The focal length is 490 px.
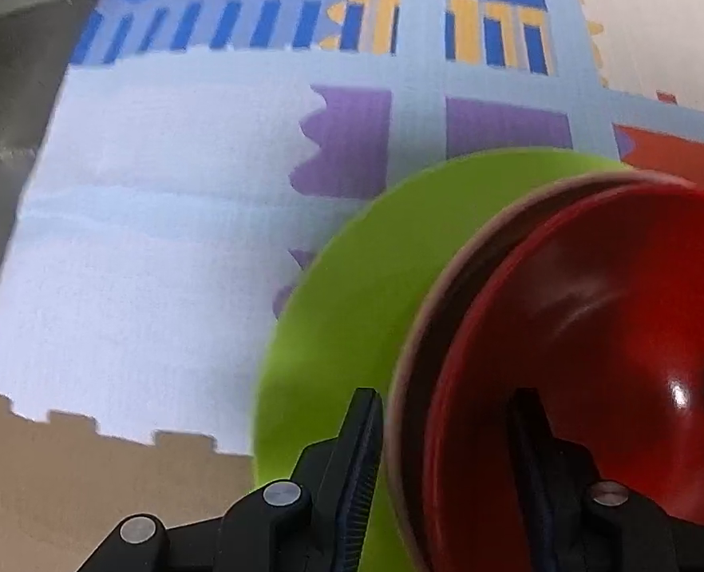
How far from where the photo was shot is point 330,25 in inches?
9.13

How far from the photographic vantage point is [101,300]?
7.35 inches

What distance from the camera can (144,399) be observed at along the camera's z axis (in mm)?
173

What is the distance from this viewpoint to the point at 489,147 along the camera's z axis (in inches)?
8.14

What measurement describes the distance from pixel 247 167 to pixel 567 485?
0.574ft

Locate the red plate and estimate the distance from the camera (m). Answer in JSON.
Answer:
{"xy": [651, 341], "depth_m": 0.122}

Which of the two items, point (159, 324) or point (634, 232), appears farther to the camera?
point (159, 324)

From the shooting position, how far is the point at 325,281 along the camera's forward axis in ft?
0.523

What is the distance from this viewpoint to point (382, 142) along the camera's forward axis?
8.15 inches

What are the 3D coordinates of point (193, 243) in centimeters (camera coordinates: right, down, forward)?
(-6.5, -1.7, 19.3)

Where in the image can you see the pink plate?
(442, 285)

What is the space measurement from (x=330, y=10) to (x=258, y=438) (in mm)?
215

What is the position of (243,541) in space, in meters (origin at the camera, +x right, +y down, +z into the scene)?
(-0.018, 0.039, 0.069)

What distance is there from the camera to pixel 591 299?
0.391 ft

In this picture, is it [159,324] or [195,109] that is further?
[195,109]

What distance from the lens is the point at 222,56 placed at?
22.7cm

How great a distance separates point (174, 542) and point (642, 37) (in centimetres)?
33.1

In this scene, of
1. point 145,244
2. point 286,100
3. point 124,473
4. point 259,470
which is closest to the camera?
point 259,470

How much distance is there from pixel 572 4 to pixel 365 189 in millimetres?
188
